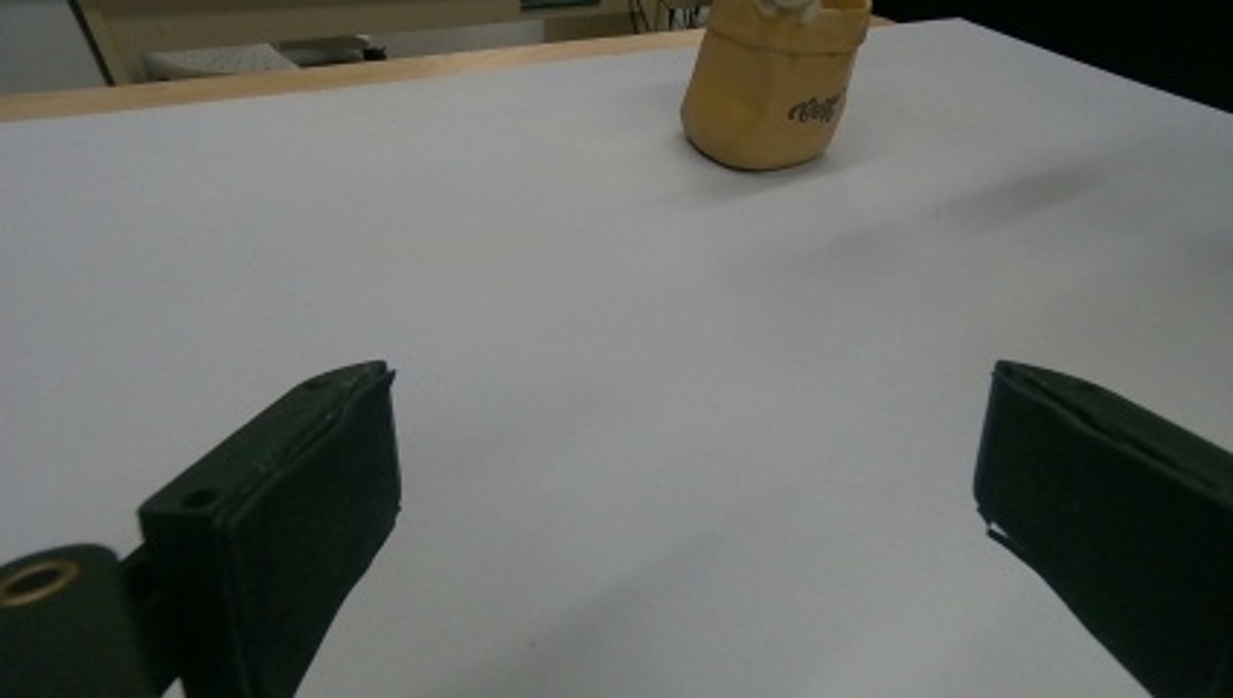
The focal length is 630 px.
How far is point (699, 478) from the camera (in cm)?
17.7
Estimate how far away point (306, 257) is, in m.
0.24
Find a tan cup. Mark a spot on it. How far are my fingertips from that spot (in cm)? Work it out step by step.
Where the fingertips would meet: at (674, 385), depth ≈ 11.2 cm
Tan cup: at (772, 68), depth ≈ 29.1 cm
Forward = object depth − fingertip depth = 29.1 − 11.2 = 17.9 cm
Right of the fingertips ≈ 6.2 cm
Down from the fingertips ≈ -13.6 cm
Total distance = √(forward² + right² + down²) = √(17.9² + 6.2² + (-13.6)²) = 23.3 cm
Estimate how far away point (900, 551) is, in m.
0.17
